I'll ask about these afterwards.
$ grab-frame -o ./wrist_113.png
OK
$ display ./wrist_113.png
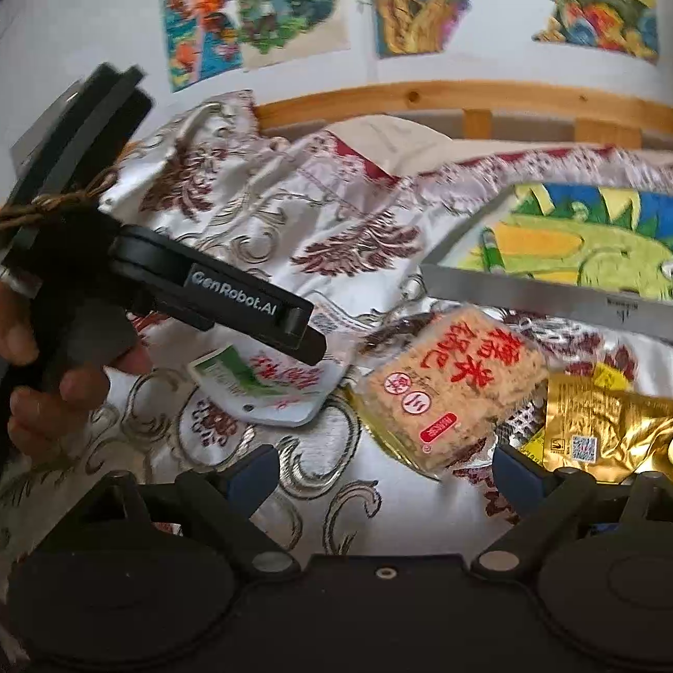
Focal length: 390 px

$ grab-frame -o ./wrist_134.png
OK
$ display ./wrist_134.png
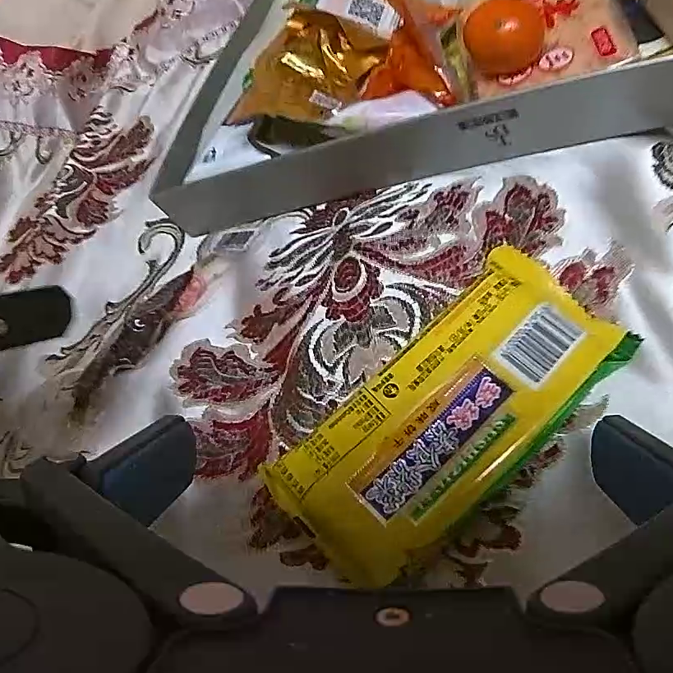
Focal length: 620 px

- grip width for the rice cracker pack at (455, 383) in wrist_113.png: 105 millimeters
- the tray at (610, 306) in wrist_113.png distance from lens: 247 millimeters
